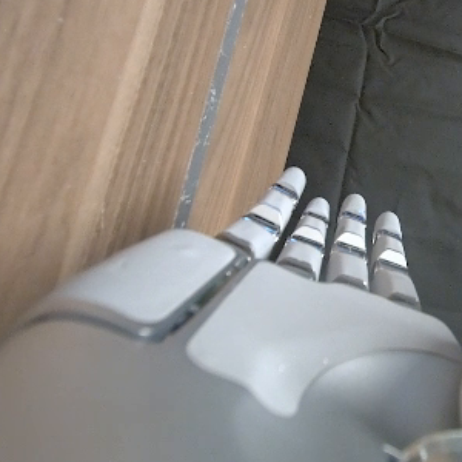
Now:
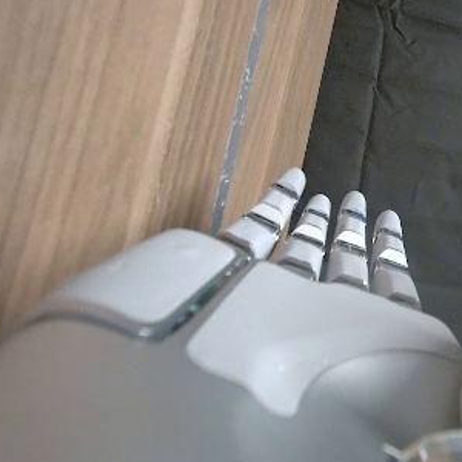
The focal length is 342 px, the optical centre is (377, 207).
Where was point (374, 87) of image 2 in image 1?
[357, 104]
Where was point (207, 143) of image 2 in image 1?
[164, 165]
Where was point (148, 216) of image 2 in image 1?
[91, 241]
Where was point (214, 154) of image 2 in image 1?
[174, 175]
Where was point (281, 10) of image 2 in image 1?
[253, 30]
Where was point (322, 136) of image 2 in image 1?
[303, 151]
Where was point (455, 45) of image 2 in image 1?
[437, 66]
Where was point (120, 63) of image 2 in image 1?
[56, 92]
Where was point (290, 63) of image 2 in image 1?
[265, 82]
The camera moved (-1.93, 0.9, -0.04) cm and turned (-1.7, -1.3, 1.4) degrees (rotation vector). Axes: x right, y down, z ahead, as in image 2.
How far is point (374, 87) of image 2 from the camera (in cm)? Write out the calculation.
Match in image 1: (357, 104)
Lens distortion: small, but non-square pixels can throw off triangulation
Depth by eye ≈ 54.5 cm
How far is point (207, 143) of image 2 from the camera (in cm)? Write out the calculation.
Match in image 1: (164, 165)
Lens distortion: small, but non-square pixels can throw off triangulation
Depth by eye ≈ 19.9 cm
